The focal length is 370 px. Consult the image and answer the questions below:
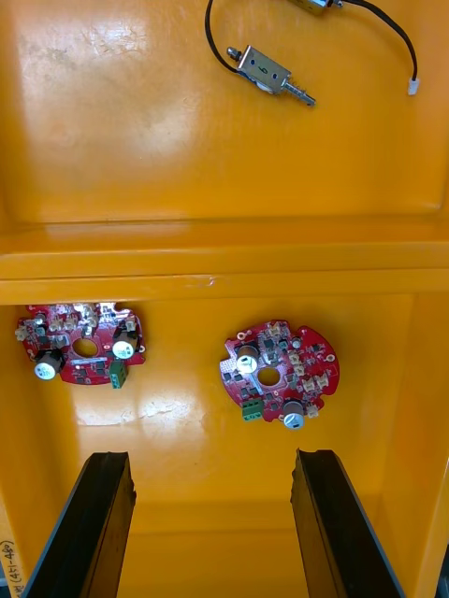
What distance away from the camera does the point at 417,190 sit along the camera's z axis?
0.823ft

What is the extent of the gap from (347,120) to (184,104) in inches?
4.13

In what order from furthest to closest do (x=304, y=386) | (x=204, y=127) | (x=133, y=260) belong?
(x=304, y=386) > (x=204, y=127) > (x=133, y=260)

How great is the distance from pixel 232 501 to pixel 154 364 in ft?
0.539

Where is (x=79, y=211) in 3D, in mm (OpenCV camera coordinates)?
(-94, -54, 253)

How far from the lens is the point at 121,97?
22.9 cm

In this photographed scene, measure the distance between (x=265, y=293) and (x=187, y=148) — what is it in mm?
111

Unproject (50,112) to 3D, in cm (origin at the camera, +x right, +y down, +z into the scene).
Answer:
(-10.5, -11.3, 23.1)

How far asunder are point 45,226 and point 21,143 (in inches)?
2.16

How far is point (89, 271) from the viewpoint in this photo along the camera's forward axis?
7.91 inches

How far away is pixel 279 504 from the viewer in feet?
1.145

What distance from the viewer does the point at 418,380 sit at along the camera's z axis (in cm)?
27.9

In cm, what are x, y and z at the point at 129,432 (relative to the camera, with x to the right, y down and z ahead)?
(-7.5, 12.4, 31.8)

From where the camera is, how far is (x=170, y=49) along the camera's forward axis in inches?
8.67

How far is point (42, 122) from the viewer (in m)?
0.234

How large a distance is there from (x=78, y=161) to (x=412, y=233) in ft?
0.706

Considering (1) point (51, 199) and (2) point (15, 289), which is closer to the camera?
(2) point (15, 289)

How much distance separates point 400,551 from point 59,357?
1.091 ft

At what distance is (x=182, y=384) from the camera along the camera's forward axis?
0.301 metres

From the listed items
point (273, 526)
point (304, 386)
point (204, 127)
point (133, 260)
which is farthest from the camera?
point (273, 526)

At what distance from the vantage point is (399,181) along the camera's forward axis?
249mm

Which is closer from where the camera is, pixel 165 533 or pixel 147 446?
pixel 147 446
